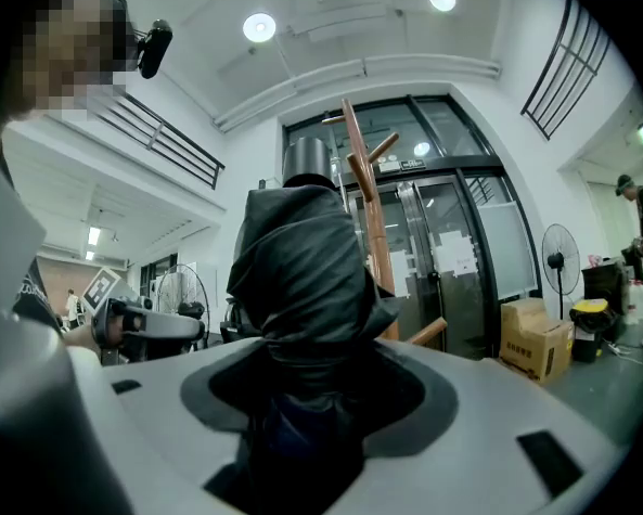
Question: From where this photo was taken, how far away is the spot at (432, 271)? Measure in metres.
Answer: ~1.666 metres

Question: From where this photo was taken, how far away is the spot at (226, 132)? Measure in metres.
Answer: ~2.693 metres

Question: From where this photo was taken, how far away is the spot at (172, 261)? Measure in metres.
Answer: ~3.055 metres

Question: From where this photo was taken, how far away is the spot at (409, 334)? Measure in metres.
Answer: ~1.637 metres

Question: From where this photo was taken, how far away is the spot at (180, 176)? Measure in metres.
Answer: ~1.646 metres

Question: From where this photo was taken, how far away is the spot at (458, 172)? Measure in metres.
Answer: ~1.659 metres

